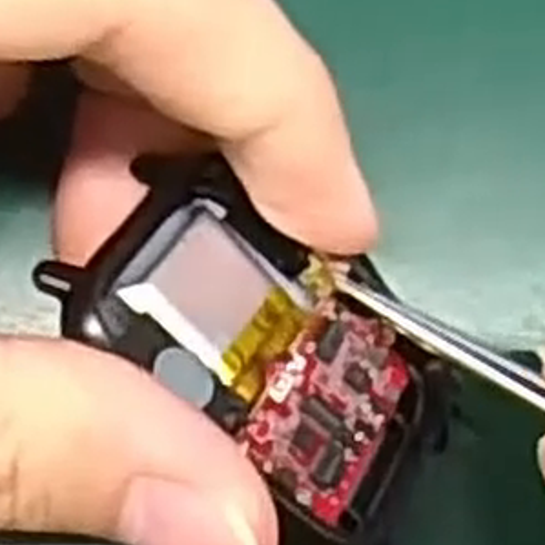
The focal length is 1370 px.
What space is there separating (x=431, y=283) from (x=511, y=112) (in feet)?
0.083

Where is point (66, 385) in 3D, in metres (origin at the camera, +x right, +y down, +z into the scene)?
(-0.020, 0.011, 0.133)

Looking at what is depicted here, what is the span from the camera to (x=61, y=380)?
133 millimetres

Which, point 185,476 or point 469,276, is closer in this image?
point 185,476

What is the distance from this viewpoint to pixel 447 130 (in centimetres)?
17.9

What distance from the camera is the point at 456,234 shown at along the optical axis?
0.581 feet

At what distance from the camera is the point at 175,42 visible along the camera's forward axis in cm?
13.2

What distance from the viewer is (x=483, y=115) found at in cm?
18.0

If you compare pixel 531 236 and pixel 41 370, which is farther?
pixel 531 236

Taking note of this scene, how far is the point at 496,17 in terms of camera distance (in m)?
0.181

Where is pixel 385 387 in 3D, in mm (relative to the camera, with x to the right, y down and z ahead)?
(14, 14, 164)

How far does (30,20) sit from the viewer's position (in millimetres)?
125

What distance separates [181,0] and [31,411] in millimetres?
41

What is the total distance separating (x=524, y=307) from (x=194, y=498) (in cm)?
6.0

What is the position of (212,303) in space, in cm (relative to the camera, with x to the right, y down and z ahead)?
(-0.7, 0.4, 16.5)

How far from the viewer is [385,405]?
162 millimetres

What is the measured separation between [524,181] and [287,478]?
5.5cm

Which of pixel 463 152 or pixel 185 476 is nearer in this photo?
pixel 185 476

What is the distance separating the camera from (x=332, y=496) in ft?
0.496

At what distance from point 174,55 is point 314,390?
0.044 metres
